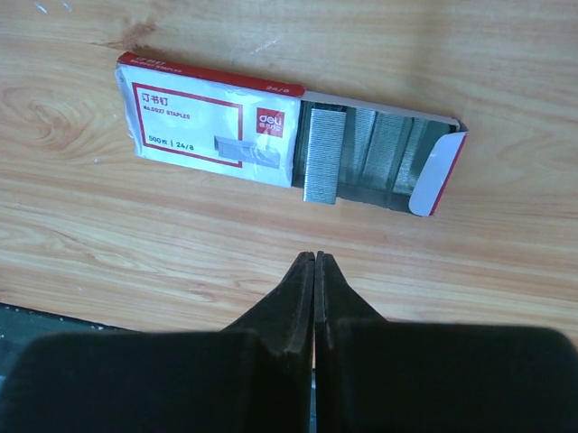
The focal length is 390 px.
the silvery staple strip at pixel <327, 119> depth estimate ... 5 inches
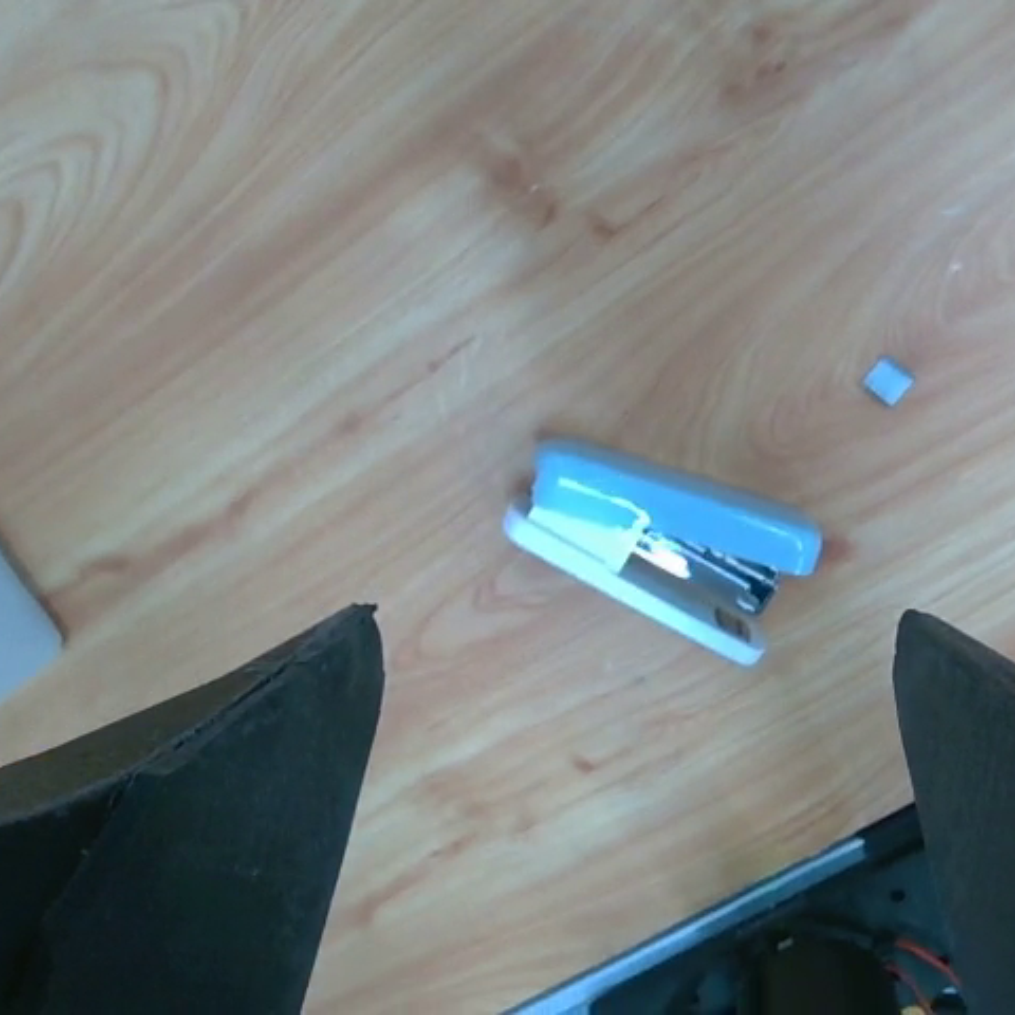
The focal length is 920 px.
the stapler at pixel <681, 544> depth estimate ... 12 inches
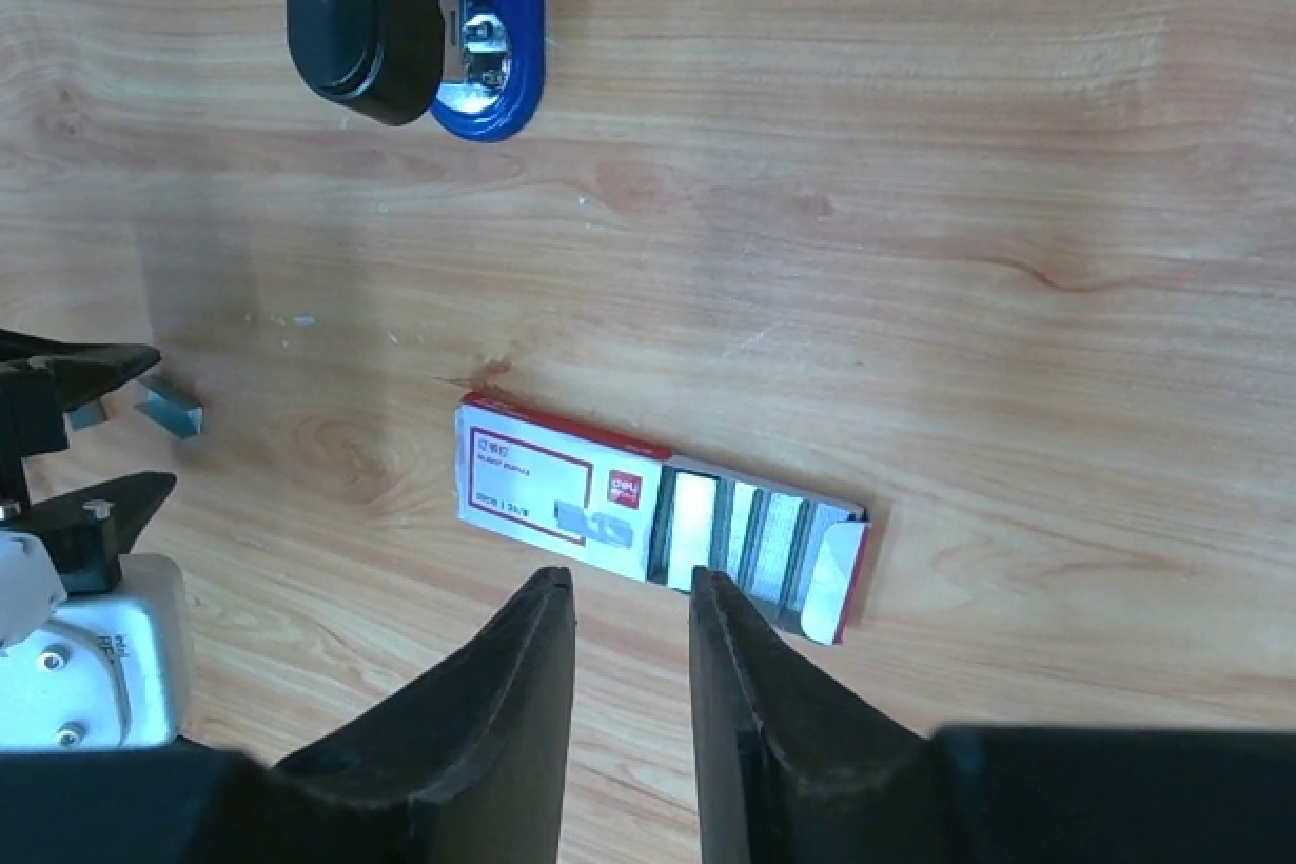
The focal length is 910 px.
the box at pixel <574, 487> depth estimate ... 10 inches
